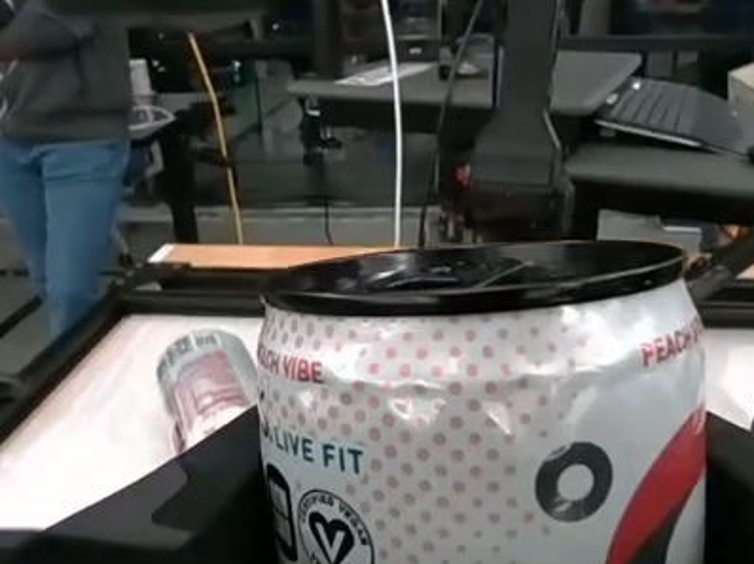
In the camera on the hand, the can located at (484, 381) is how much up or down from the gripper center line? 2.8 centimetres up
